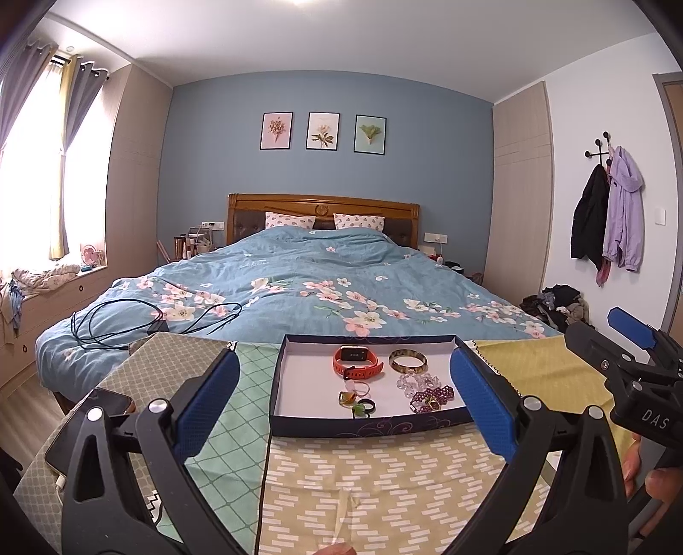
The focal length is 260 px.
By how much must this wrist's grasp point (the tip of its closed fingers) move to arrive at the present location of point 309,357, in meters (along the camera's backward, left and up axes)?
(-0.265, 0.055, -0.093)

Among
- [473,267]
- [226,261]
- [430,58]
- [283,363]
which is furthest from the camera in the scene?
[473,267]

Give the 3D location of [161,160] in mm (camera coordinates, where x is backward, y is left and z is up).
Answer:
(-2161, 2003, 1259)

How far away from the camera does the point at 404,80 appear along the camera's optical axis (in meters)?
2.116

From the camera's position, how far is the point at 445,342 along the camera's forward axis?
433 mm

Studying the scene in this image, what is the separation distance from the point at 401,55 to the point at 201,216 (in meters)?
2.454

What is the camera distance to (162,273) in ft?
3.298

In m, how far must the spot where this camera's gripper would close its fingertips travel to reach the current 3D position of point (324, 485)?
0.158

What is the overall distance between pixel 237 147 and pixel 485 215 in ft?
8.617

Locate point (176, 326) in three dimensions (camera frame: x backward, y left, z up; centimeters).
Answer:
(-61.7, 47.1, -14.4)

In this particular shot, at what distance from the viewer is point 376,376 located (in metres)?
0.356

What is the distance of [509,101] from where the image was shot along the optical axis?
1.856 metres

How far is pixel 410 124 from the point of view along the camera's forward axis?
87.98 inches

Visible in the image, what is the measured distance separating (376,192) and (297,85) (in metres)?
1.382

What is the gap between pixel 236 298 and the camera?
0.882 m

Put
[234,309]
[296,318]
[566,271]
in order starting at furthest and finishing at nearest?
[566,271] > [234,309] > [296,318]

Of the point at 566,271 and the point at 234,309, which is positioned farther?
the point at 566,271

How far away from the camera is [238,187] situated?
7.547ft

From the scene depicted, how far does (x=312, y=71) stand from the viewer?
2.063 meters

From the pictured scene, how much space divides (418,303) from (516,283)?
1.642 m

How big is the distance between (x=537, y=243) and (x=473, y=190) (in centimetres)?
93.4

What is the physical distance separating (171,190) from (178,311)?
2263 mm

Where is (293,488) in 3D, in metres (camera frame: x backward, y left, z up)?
(-0.169, 0.044, -0.184)

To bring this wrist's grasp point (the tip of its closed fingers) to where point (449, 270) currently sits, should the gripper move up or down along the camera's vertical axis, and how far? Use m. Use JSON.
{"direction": "up", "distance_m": 0.067}

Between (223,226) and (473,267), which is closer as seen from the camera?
(223,226)

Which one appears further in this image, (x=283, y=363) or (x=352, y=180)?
(x=352, y=180)

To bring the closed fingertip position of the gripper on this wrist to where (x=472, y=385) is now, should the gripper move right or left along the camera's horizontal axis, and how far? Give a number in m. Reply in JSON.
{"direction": "right", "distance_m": 0.050}
